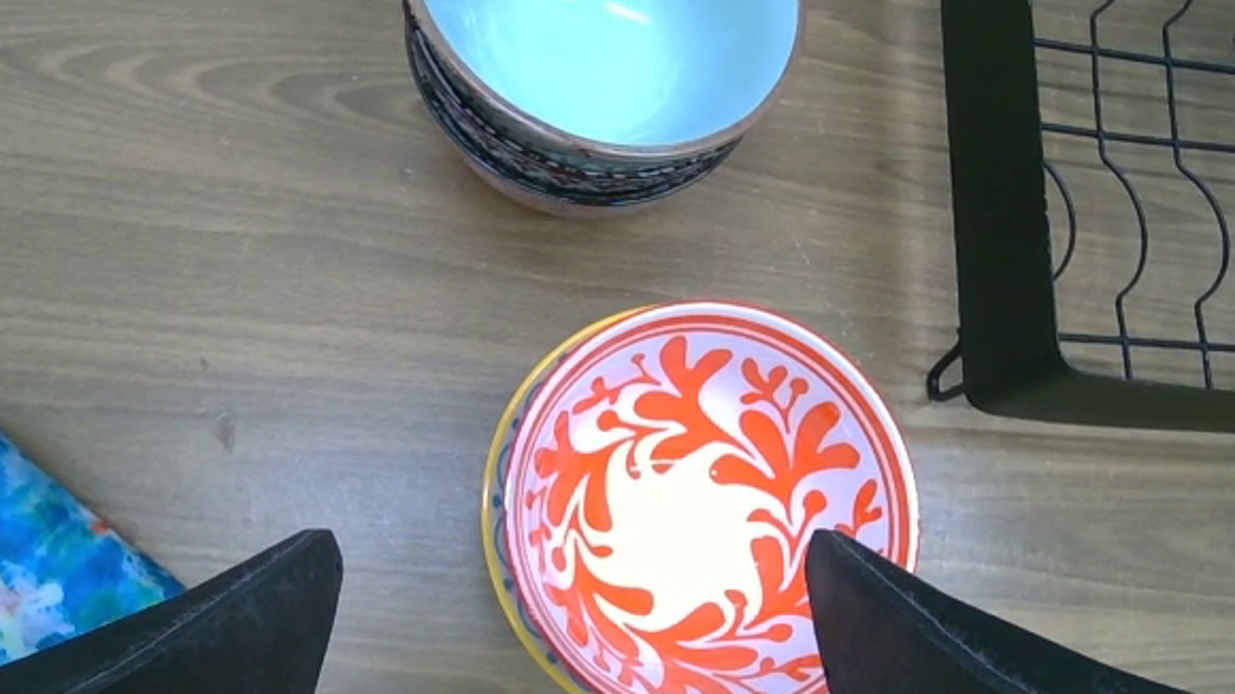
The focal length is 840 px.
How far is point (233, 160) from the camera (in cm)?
29.9
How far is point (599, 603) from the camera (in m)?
0.246
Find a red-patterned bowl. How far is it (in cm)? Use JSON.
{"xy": [701, 435], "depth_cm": 26.4}
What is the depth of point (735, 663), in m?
0.240
